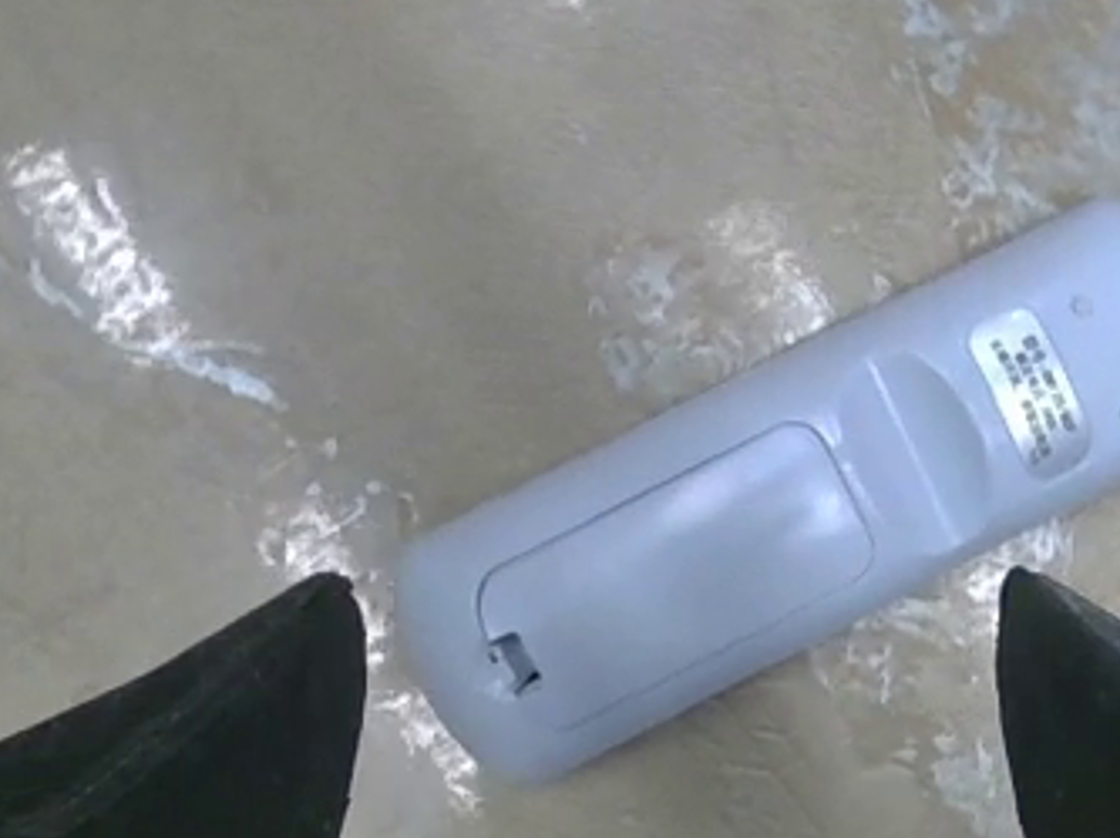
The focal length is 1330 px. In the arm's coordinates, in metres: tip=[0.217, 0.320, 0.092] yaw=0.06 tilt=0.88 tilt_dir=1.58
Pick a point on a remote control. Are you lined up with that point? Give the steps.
Remote control: pixel (815, 523)
Going straight down, the gripper lands at: (656, 556)
Gap right in the image ~ 0.025 m
Gap up in the image ~ 0.004 m
Image right, in the arm's axes = (cos(yaw), sin(yaw)) = (cos(0.06), sin(0.06)) = (0.998, 0.060)
Image up, in the arm's axes = (-sin(yaw), cos(yaw)) = (-0.060, 0.998)
Move = gap right * image right + gap up * image up = 0.025 * (0.998, 0.060) + 0.004 * (-0.060, 0.998) = (0.025, 0.005) m
Target = tip + move = (0.217, 0.320) + (0.025, 0.005) = (0.242, 0.325) m
Distance to move = sqrt(0.025**2 + 0.005**2) = 0.025 m
Lined up (within 0.02 m)? 0.025 >= 0.02, so no
